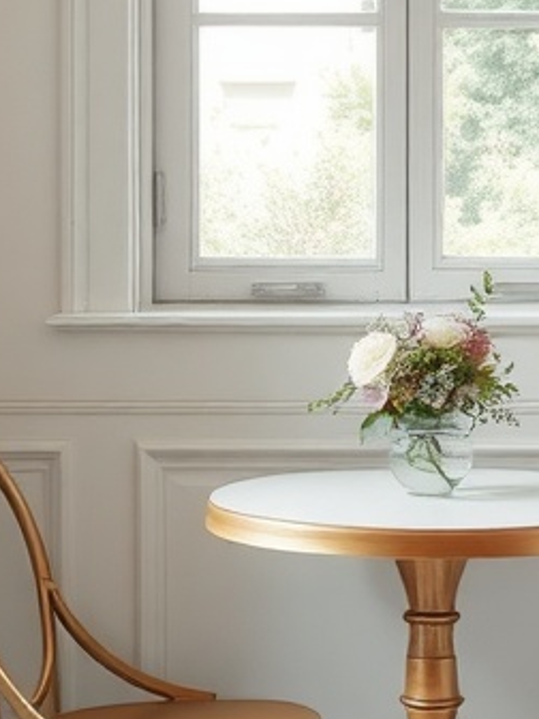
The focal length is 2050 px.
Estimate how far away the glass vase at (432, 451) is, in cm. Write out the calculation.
Endpoints: (389, 455), (473, 455)
Actual span ≈ 11.8 cm
Apparent span = 473 - 389 = 84 px
Distance = focal length * actual span / apparent span = 2050 * 11.8 / 84 = 288.0 cm
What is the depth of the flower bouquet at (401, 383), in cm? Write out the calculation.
Endpoints: (493, 286), (359, 434)
Actual span ≈ 27.8 cm
Apparent span = sqrt((493 - 359)^2 + (434 - 286)^2) = 200 px
Distance = focal length * actual span / apparent span = 2050 * 27.8 / 200 = 284.9 cm
